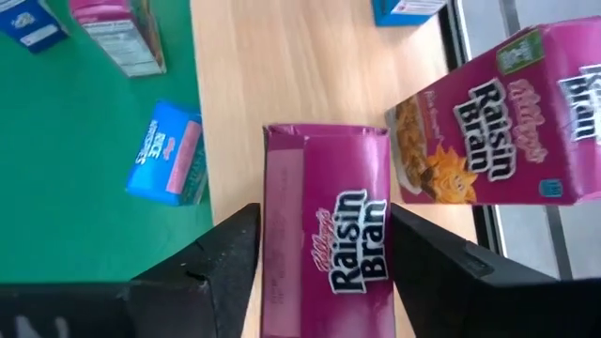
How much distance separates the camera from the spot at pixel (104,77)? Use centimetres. 33.7
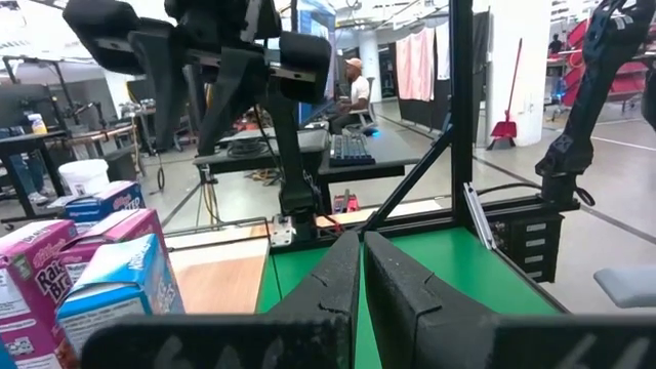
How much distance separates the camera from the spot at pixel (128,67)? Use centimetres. 27.2
